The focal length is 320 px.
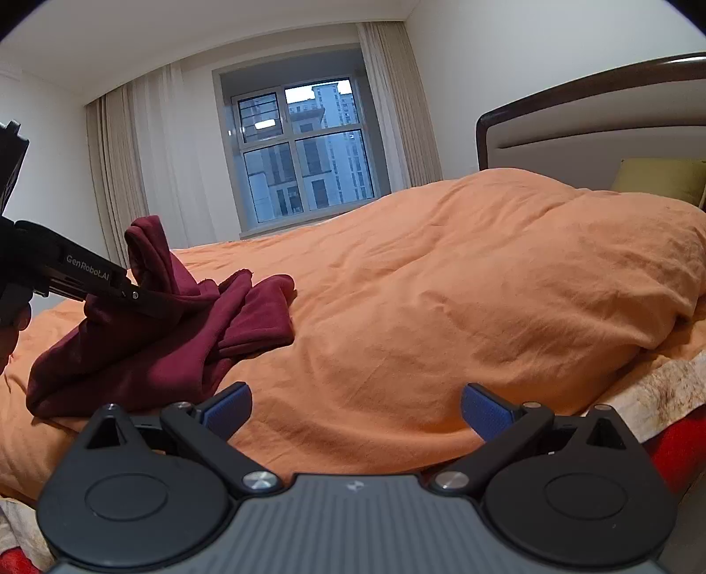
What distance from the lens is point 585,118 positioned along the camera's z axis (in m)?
0.95

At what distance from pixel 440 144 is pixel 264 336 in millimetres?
3019

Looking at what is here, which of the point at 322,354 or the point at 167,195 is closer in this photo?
the point at 322,354

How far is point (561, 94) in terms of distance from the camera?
3.424 ft

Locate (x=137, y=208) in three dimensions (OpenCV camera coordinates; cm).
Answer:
(-214.1, -97.0, 254.1)

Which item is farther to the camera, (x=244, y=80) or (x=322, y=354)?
(x=244, y=80)

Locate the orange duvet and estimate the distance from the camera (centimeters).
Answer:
(441, 287), 25.7 centimeters

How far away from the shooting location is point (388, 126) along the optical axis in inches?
107.22

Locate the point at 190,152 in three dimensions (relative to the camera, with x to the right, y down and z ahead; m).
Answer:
(-1.584, -1.483, 2.552)

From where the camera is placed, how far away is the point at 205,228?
2.77 meters

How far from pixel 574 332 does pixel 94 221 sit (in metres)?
3.58

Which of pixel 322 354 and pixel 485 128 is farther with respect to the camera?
pixel 485 128

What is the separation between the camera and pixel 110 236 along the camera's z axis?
2528mm

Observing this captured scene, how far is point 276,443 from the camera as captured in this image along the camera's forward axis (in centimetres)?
17.4

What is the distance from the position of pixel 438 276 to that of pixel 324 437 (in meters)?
0.18

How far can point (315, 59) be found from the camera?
2713mm

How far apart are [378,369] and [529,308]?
11.6 cm

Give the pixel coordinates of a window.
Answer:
[305,155]

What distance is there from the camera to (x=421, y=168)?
2840 millimetres
